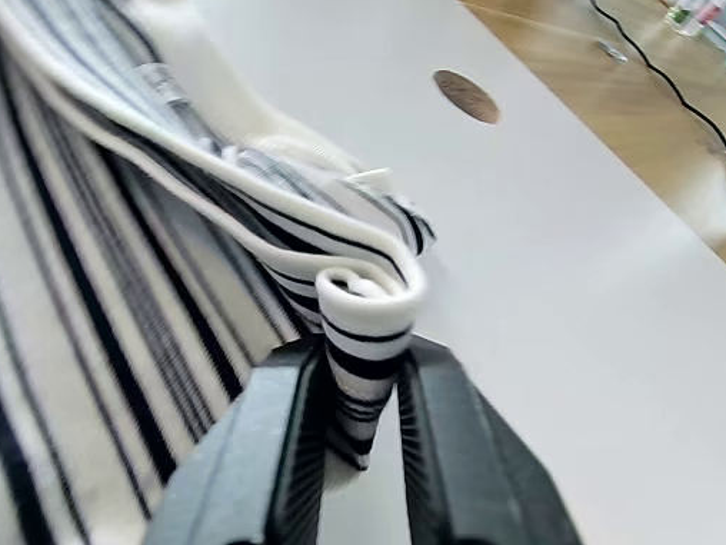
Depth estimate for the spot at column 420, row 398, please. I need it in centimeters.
About 6.7 cm from the camera.
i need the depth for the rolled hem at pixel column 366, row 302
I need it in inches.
2.9 in from the camera.
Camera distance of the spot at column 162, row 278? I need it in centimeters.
Roughly 11.3 cm.
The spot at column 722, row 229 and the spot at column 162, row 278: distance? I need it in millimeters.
418 mm
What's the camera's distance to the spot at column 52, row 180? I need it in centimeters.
Estimated at 12.0 cm.
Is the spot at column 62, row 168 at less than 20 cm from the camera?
Yes.
